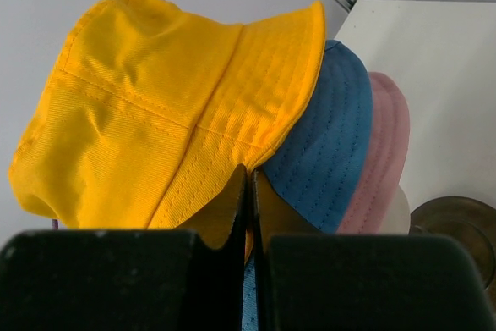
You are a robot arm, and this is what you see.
Facing the lens head-on, would the yellow hat at pixel x=161, y=97 be off to your left or right?
right
If the pink hat at pixel x=389, y=142 got shoved away from the yellow hat at pixel x=161, y=97, would it move to the right from the camera's view?
yes
